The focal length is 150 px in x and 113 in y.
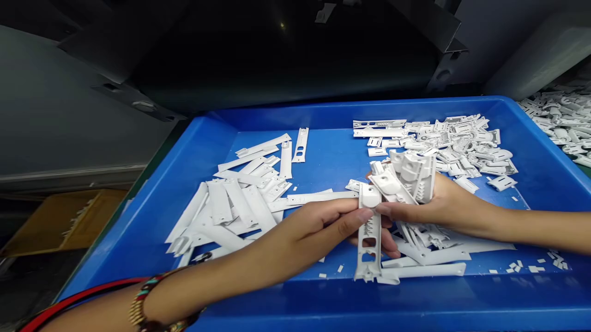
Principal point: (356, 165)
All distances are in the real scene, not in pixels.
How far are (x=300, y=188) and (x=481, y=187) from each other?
1.025 feet

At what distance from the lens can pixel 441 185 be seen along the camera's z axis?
13.4 cm

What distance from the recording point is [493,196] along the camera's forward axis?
24.8cm

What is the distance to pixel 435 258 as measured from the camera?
0.605ft

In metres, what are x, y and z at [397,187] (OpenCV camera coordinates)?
(0.033, 0.024, 0.122)

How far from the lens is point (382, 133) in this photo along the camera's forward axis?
1.000ft

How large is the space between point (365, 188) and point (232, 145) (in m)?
0.34

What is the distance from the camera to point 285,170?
0.914 ft

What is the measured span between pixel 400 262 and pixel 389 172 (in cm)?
17.5

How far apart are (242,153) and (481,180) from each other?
0.45 meters

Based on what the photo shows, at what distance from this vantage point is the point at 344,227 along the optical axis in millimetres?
112

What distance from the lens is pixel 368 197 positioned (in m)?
0.13

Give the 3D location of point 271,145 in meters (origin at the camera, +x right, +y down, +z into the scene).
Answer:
(-0.171, -0.053, 0.305)

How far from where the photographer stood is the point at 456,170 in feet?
0.86

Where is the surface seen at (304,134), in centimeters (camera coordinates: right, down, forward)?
(-11.0, -8.6, 32.1)

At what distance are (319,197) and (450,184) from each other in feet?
0.57

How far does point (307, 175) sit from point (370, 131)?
0.17 meters

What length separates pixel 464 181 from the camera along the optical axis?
24.7cm

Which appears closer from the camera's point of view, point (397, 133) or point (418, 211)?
point (418, 211)
